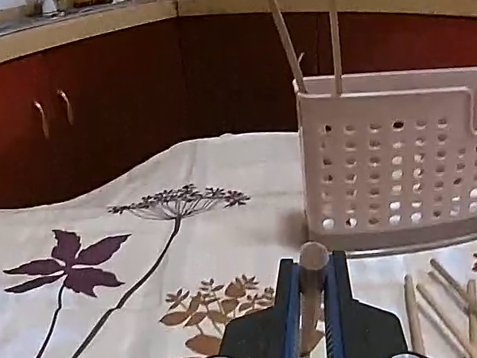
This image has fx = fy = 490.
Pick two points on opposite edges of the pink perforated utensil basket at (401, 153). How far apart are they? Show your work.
Physical size ~ 16.2 cm
Edges: (401, 71), (412, 251)
Size in the image = sqrt((412 - 401)**2 + (251 - 71)**2) = 180 px
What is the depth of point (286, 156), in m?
0.680
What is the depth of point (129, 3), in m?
1.076
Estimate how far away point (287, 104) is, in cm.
103.9
